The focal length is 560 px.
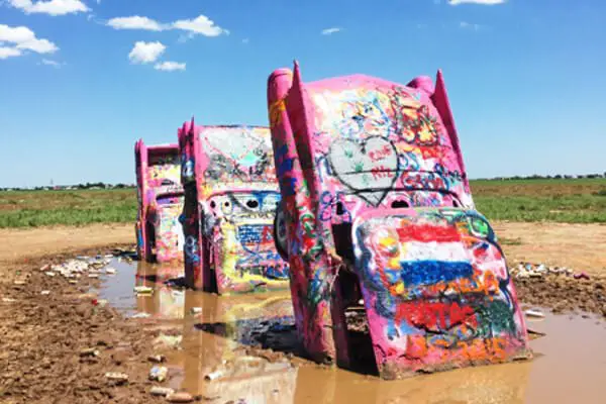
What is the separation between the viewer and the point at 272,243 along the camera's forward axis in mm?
9805

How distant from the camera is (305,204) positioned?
18.1ft

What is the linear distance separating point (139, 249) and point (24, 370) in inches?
376

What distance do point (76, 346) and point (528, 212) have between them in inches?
948

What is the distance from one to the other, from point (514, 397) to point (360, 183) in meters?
2.48

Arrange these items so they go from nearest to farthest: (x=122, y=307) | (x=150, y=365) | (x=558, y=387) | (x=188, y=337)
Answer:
(x=558, y=387) → (x=150, y=365) → (x=188, y=337) → (x=122, y=307)

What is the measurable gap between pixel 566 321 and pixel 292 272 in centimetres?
363

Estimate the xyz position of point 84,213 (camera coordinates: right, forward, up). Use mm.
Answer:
(-12761, 32750, -678)

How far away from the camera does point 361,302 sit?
7.27 meters

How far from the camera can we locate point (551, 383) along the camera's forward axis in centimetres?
473

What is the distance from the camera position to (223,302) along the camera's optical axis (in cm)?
889

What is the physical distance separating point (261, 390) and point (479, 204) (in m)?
33.3

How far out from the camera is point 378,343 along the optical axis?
15.6 feet

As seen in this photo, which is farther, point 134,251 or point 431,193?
point 134,251

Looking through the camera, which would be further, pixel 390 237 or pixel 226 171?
pixel 226 171

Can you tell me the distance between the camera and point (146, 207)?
14.1 metres

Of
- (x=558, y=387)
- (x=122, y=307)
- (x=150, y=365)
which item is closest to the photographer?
(x=558, y=387)

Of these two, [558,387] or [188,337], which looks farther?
[188,337]

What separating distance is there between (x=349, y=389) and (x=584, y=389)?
6.30 ft

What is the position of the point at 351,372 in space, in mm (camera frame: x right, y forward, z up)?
(441, 5047, -1530)

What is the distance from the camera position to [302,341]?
5.67 metres

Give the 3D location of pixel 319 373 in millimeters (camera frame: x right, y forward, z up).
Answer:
(151, 5098, -1555)

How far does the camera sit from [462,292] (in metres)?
5.02
